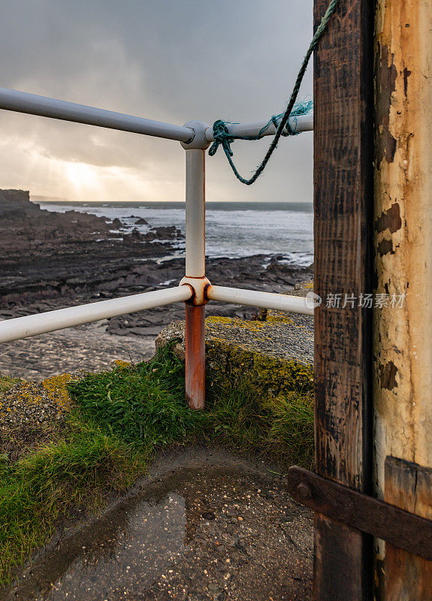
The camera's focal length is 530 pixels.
what depth is the horizontal railing pipe seen at x=270, y=130 at Answer: 176 cm.
Which has the lower depth value, the vertical railing post seen at x=195, y=266 or the point at x=370, y=155? Answer: The point at x=370, y=155.
i need the depth for the point at x=260, y=466 Answer: 191 cm.
